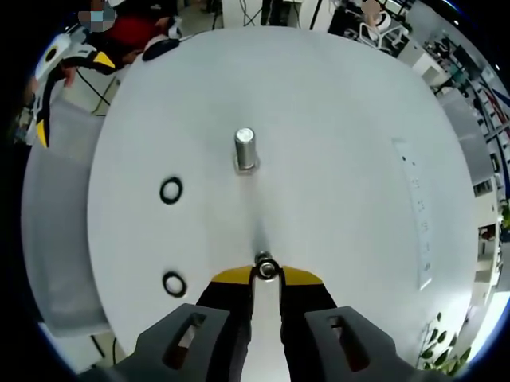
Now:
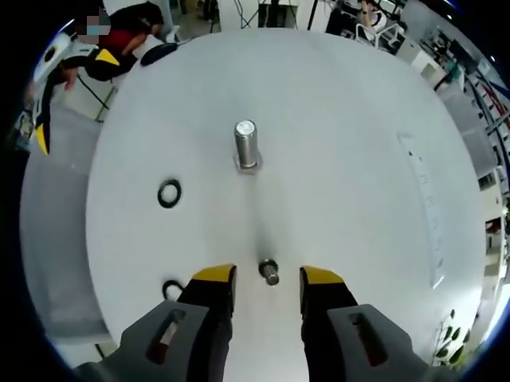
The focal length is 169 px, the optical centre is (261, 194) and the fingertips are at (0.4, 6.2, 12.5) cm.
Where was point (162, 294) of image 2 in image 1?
[163, 285]
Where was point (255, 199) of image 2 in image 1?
[252, 199]
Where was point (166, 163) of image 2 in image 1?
[167, 161]
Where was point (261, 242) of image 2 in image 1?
[258, 240]
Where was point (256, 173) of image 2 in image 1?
[253, 174]
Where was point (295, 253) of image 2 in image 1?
[288, 251]
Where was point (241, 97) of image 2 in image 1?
[241, 99]
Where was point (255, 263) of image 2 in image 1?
[251, 260]
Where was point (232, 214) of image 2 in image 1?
[230, 213]
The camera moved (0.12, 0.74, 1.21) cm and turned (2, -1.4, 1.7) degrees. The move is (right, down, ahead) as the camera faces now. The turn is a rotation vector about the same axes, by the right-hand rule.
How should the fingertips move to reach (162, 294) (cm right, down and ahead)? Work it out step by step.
In image 1: (163, 285)
Lens distortion: too large to triangulate
Estimated depth ~ 15.2 cm
Right of the camera ~ -11.9 cm
Down from the camera ~ 12.0 cm
Offset = (right, down, depth) - fingertips = (-11.9, 12.0, 15.2) - (0.4, 6.2, 12.5) = (-12.3, 5.8, 2.7) cm
Between the fingers? no
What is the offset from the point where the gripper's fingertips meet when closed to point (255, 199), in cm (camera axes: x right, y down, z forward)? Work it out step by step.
In image 1: (252, 199)
Lens distortion: small
Without the rotation = (252, 199) rotated by (-2, 1.4, -1.7) degrees = (256, 205)
Parallax in y = 205 - 199 = 6 px, too small to triangulate
Estimated depth ~ 18.6 cm
Right of the camera = (x - centre x) * depth / focal length = (255 - 261) * 18.6 / 169 = -0.7 cm
Down from the camera = (y - centre y) * depth / focal length = (199 - 194) * 18.6 / 169 = 0.6 cm
Offset = (right, down, depth) - fingertips = (-0.7, 0.6, 18.6) - (0.4, 6.2, 12.5) = (-1.1, -5.6, 6.1) cm
Between the fingers? no
